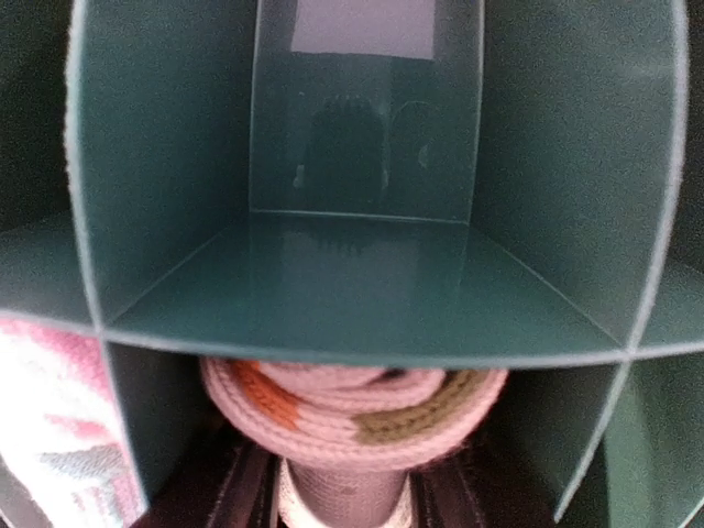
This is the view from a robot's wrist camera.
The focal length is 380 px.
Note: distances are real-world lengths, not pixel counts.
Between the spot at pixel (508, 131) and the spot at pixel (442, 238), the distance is 0.03 metres.
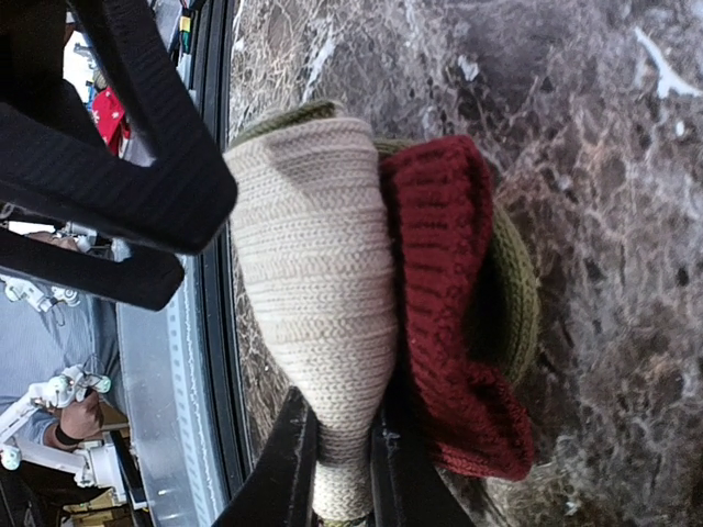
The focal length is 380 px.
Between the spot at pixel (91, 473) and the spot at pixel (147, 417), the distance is 0.62 metres.
